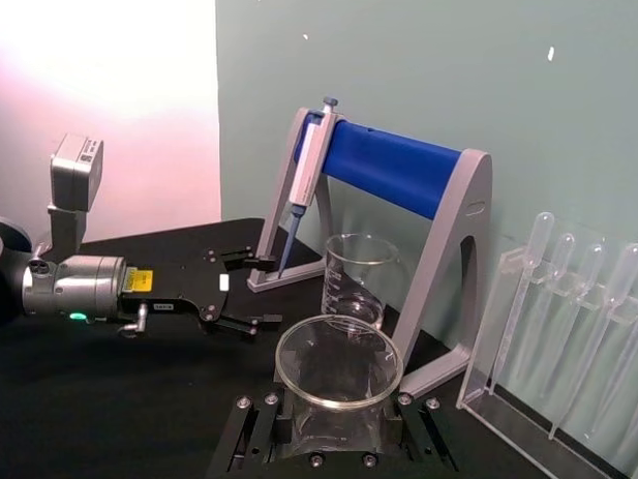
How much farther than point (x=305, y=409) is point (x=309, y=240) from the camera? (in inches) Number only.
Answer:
25.3
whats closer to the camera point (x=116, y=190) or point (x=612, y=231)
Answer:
point (x=612, y=231)
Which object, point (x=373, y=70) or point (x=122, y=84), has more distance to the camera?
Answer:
point (x=122, y=84)
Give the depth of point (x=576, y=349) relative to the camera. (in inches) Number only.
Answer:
15.9
